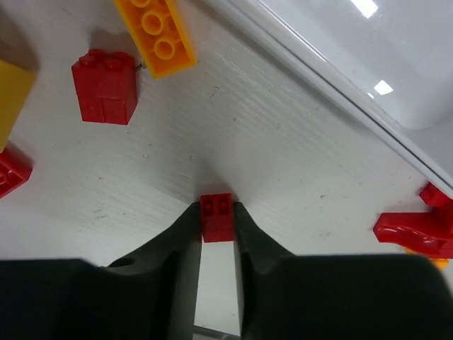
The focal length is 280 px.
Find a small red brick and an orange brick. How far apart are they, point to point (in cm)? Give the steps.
Small red brick: pixel (216, 220), depth ≈ 13.9 cm
Orange brick: pixel (156, 32), depth ≈ 8.5 cm
Difference in the image plane ≈ 6.9 cm
Depth difference = 13.9 − 8.5 = 5.4 cm
Straight-line distance = √(difference in the image plane² + depth difference²) = √(6.9² + 5.4²) = 8.8 cm
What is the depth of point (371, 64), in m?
0.10
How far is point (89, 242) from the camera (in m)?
0.17
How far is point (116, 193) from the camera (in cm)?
14.1
